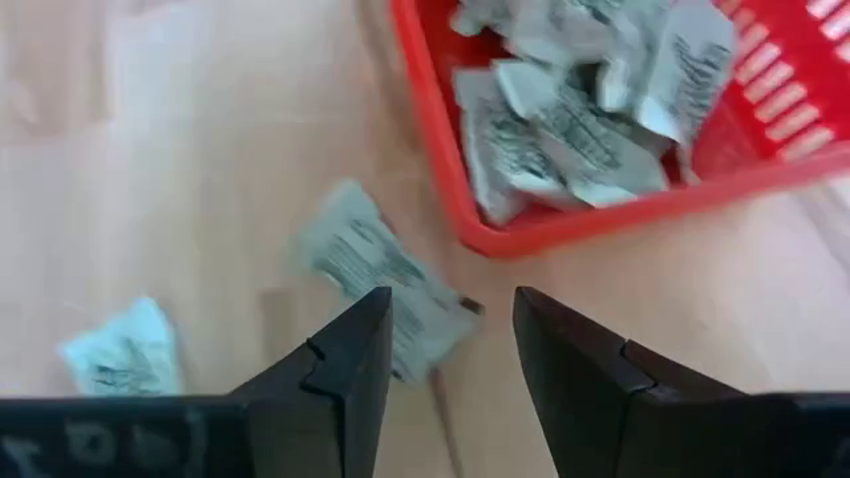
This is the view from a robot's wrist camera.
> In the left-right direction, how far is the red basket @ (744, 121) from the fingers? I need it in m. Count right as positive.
0.088
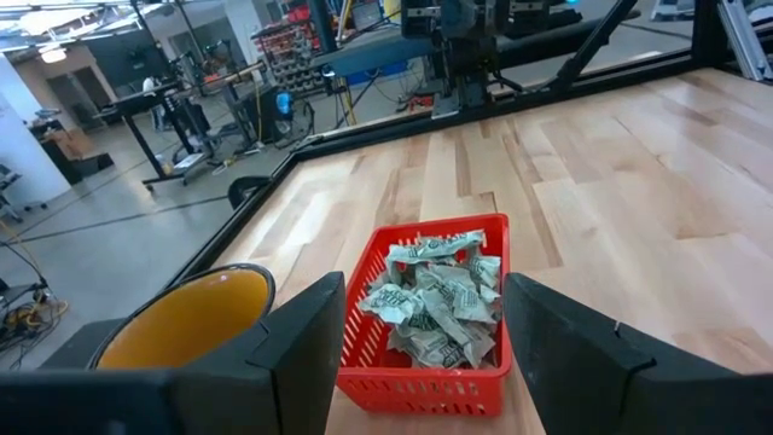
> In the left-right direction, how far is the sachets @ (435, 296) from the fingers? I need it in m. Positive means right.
0.018
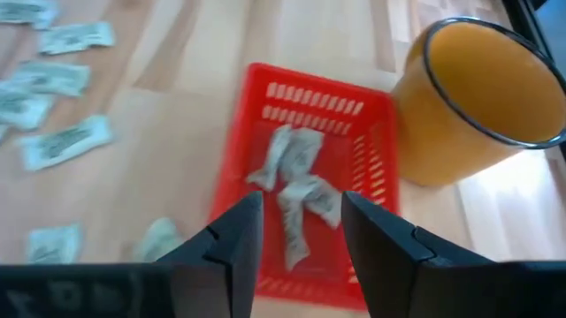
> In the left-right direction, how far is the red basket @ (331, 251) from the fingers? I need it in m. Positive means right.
0.027
